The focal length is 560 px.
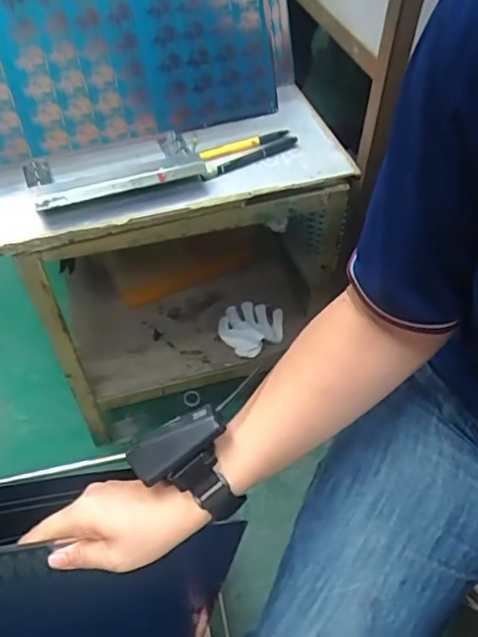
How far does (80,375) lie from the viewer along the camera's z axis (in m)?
0.824

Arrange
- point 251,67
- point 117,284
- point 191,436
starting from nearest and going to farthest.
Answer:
point 191,436 < point 251,67 < point 117,284

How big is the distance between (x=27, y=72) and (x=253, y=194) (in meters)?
0.288

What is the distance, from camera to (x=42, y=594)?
605 millimetres

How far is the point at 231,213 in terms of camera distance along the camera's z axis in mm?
666

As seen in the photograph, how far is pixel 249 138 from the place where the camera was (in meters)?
0.711

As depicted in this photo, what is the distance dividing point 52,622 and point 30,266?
0.398 m

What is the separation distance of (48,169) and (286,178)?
28.1 cm

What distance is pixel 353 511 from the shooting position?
446mm

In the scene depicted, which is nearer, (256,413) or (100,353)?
(256,413)

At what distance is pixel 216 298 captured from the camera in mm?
1018

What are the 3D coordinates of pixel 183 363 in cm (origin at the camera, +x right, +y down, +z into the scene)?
(-9.3, 7.4, 92.8)

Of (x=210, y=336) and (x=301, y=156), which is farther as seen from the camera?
(x=210, y=336)

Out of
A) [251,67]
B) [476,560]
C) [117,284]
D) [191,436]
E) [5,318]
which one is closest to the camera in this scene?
[191,436]

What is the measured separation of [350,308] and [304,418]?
8.9 centimetres

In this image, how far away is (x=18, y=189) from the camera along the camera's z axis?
67.3cm

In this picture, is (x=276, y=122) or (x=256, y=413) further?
(x=276, y=122)

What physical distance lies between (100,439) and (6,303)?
417mm

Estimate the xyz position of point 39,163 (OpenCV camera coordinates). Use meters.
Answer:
(-0.230, -0.178, 0.651)

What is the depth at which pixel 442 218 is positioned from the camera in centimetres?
28.9

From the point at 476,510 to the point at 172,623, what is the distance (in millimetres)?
385

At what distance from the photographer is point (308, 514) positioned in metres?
0.472

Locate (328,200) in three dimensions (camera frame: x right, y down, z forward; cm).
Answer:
(11.1, -14.6, 69.0)
